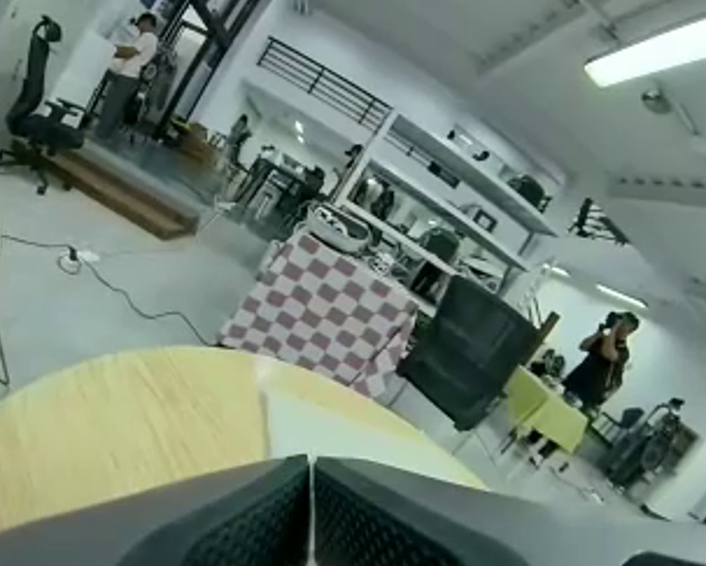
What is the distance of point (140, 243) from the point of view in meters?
2.202

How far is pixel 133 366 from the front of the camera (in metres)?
0.250

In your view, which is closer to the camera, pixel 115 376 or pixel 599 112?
pixel 115 376

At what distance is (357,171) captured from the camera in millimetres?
2687

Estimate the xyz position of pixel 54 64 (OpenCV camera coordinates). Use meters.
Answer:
(-2.477, -1.924, 2.078)

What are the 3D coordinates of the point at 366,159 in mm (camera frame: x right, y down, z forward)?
(121, -968, 2691)

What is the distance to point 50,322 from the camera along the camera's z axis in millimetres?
1068

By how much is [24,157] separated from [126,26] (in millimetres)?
2210

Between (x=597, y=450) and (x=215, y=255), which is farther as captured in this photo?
(x=597, y=450)

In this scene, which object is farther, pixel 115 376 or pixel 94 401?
pixel 115 376

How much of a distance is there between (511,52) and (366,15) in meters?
1.419

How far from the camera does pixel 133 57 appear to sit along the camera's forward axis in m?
2.891

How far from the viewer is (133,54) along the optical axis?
288.2cm

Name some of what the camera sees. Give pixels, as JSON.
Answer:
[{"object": "bag", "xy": [346, 429]}]

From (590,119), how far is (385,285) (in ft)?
9.385

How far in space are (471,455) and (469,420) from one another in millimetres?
1201

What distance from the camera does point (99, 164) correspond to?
8.854ft

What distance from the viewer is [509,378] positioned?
1.520 m
